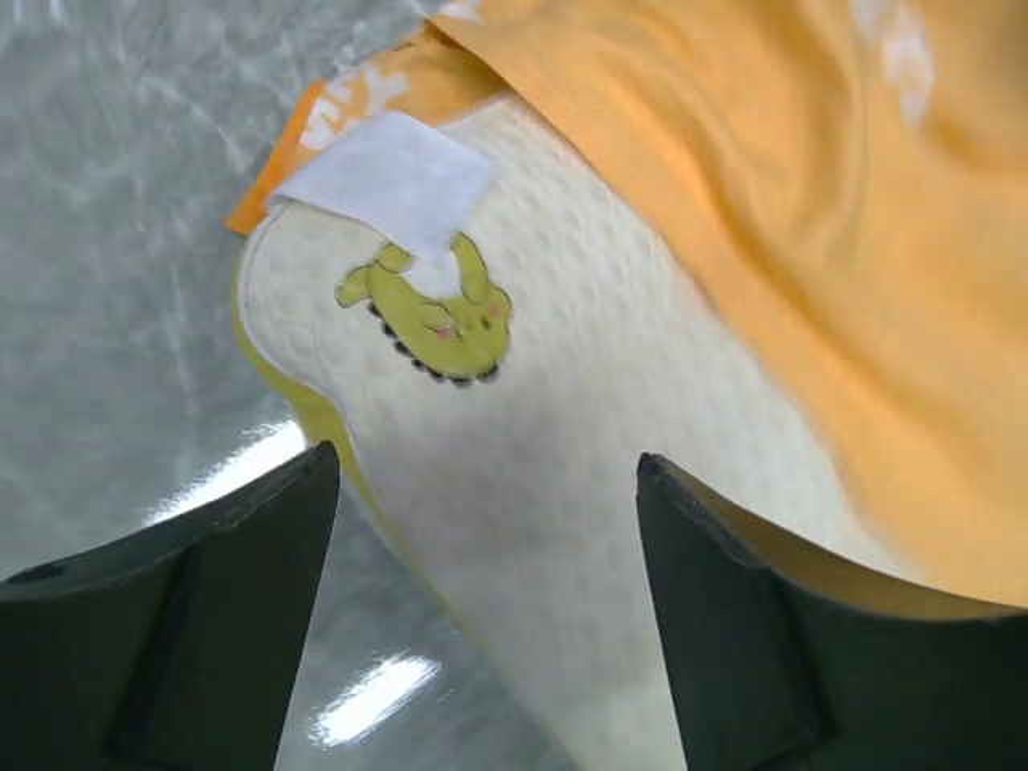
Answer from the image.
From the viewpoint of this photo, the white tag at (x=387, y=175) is 0.225 metres away.
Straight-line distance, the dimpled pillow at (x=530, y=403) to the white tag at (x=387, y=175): 0.097 metres.
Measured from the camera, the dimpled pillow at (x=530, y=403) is 0.227 metres away.
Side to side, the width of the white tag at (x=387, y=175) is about 0.057 metres.
